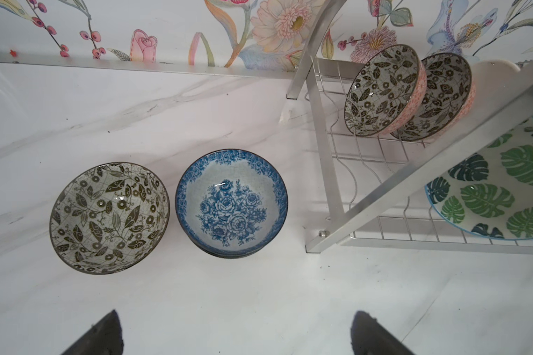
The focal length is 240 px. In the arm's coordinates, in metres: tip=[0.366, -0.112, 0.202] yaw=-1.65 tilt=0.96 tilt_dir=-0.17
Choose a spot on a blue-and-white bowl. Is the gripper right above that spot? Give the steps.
Blue-and-white bowl: pixel (230, 202)
Going straight down, the gripper lands at: (216, 326)
Error right in the picture ~ 0.012 m
Error up in the picture ~ 0.128 m
Picture right, in the arm's axes = (cos(yaw), sin(yaw)) = (cos(-1.65), sin(-1.65)) = (-0.079, -0.997)
Picture up, in the arm's axes = (-sin(yaw), cos(yaw)) = (0.997, -0.079)
Move = error right * picture right + error up * picture up = 0.012 * (-0.079, -0.997) + 0.128 * (0.997, -0.079) = (0.127, -0.022) m
New position = tip + move = (0.366, -0.112) + (0.127, -0.022) = (0.493, -0.134) m
Distance to move = sqrt(0.127**2 + (-0.022)**2) = 0.129 m
Lined up (within 0.02 m)? 0.129 >= 0.02, so no
